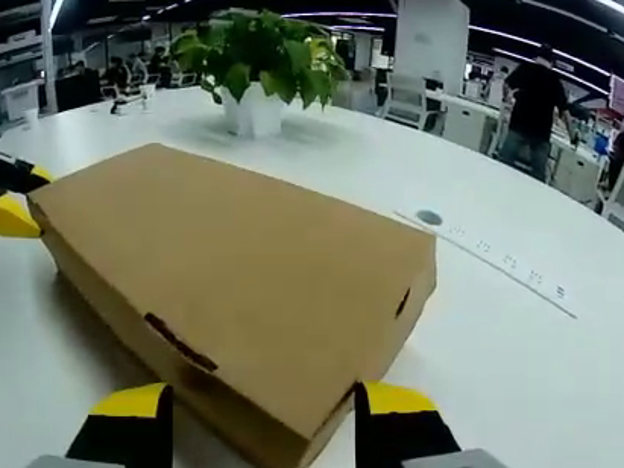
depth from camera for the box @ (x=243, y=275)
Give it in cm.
Roughly 13.8 cm
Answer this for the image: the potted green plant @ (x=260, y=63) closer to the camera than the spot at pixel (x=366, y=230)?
No
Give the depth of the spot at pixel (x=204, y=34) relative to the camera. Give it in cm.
Roughly 55.7 cm
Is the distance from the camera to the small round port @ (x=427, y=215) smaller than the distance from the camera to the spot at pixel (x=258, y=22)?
Yes
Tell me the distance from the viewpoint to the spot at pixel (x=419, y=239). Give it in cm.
Roughly 18.4 cm
